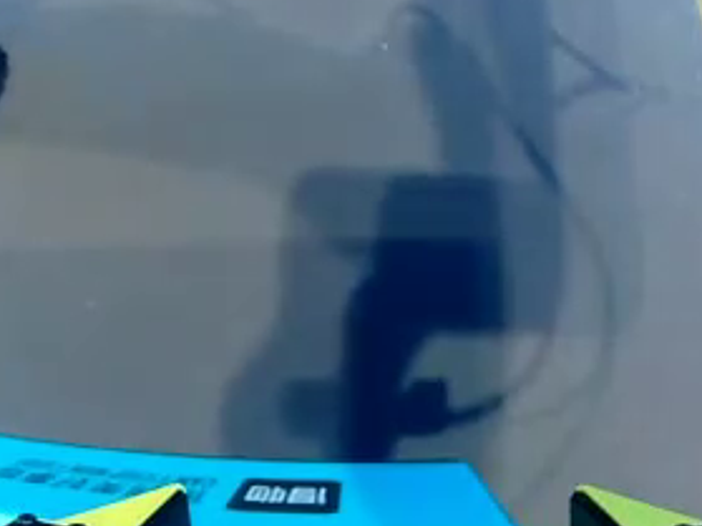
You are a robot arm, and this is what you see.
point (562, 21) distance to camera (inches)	14.3
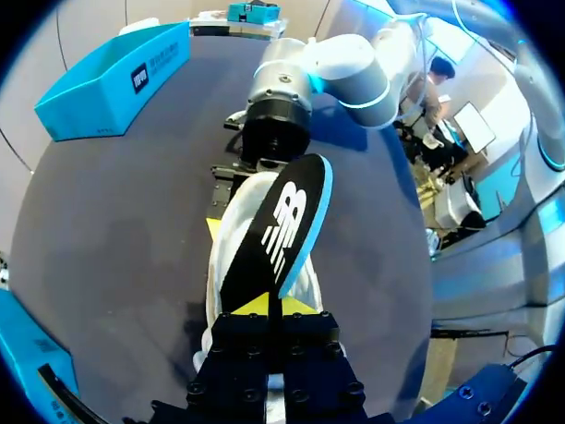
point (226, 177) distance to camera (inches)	8.6
